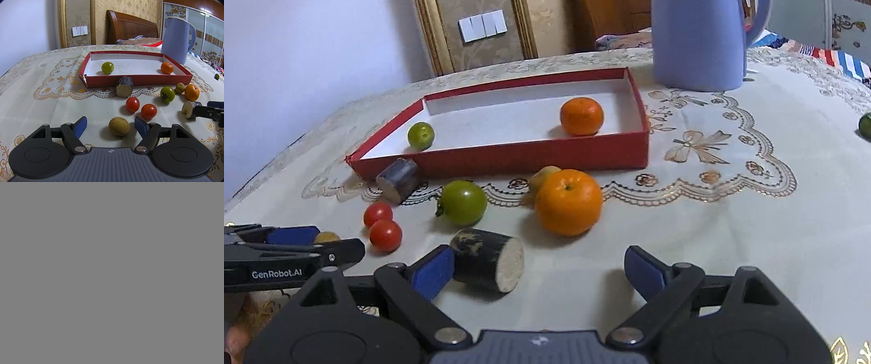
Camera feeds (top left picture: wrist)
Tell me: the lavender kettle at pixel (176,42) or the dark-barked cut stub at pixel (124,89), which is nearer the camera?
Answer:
the dark-barked cut stub
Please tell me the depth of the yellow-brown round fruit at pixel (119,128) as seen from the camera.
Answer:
~133 mm
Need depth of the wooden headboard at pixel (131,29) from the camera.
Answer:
~1367 mm
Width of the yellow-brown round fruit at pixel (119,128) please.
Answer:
~30 mm
